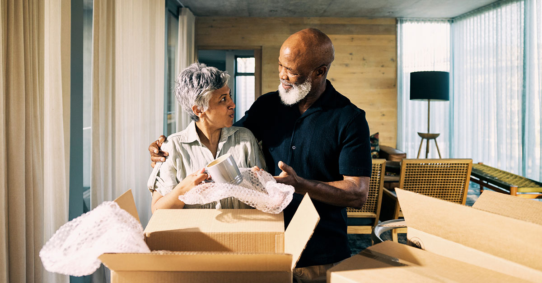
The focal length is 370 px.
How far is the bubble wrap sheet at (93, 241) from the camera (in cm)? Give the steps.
Edge pixels: (41, 260), (140, 223)
Actual size ≈ 16.9 cm
Apparent size = √((140 - 41)² + (260 - 223)²) = 106 px
Depth = focal length · actual size / apparent size = 370 · 16.9 / 106 = 59.0 cm
